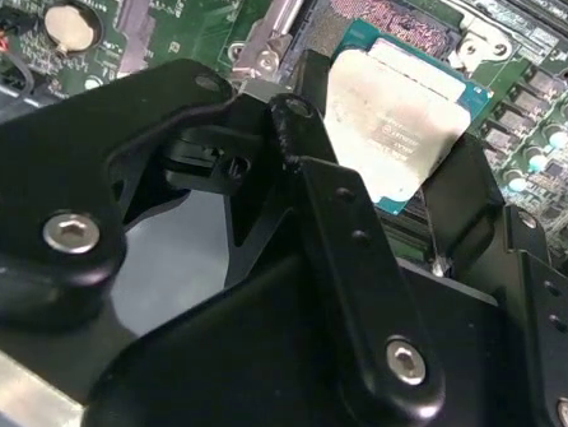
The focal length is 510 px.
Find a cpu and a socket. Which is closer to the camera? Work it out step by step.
Cpu: pixel (392, 131), depth: about 15.0 cm
Socket: pixel (386, 12), depth: about 20.1 cm
Compare the depths: 15.0 < 20.1
Closer to the camera: cpu
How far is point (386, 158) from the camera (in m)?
0.155
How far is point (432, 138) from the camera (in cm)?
15.0
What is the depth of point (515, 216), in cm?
12.3
